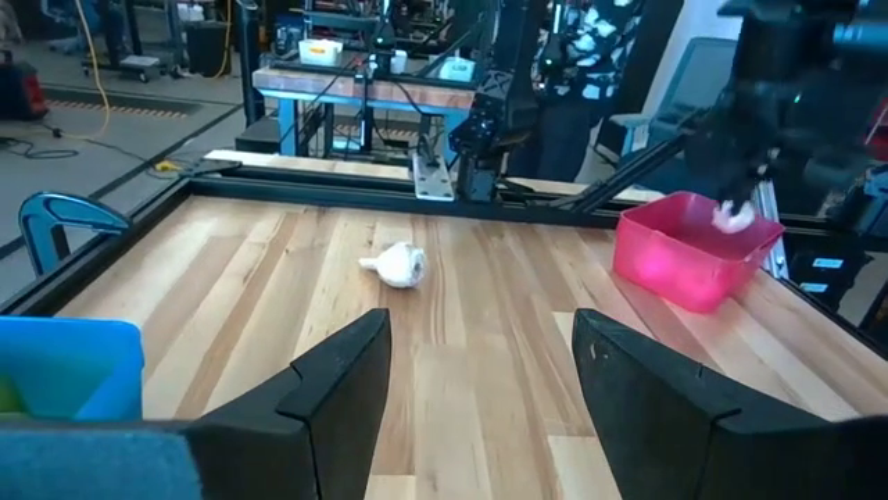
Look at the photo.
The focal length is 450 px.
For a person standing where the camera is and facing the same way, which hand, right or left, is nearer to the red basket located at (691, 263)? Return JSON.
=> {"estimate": "right"}
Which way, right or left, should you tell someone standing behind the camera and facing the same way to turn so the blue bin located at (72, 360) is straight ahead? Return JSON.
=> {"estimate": "left"}
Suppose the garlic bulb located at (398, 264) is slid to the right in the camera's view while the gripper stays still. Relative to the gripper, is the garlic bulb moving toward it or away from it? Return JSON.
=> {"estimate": "toward it"}
